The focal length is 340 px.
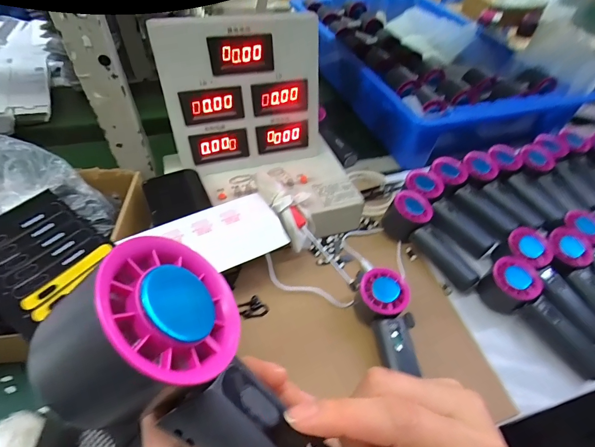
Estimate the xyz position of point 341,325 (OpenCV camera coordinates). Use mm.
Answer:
(54, 126, 414)

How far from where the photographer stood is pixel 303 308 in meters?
0.427

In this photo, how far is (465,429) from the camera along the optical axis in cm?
13.2

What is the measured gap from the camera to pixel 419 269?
0.471 m

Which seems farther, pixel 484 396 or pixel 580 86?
pixel 580 86

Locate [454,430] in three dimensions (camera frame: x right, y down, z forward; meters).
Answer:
(0.062, 0.082, 0.130)

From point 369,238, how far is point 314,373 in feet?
0.761

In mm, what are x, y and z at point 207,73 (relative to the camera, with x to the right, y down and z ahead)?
(-109, -181, 421)

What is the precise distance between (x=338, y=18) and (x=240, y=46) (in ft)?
1.752

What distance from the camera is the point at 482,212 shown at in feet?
1.659

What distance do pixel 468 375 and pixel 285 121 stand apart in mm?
436

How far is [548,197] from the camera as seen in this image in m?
0.526

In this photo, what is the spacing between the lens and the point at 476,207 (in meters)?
0.510

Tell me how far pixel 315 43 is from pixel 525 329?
44.9 centimetres

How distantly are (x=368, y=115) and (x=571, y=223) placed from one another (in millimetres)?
374

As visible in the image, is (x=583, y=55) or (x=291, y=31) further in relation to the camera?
(x=583, y=55)

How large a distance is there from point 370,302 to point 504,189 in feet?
1.065

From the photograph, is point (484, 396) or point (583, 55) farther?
point (583, 55)

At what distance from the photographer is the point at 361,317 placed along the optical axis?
41.3 centimetres

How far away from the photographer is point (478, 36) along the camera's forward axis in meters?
0.779

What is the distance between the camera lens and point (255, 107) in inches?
18.26

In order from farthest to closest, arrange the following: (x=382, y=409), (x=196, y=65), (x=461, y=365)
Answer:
(x=461, y=365) > (x=196, y=65) > (x=382, y=409)

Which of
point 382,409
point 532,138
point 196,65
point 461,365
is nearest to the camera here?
point 382,409
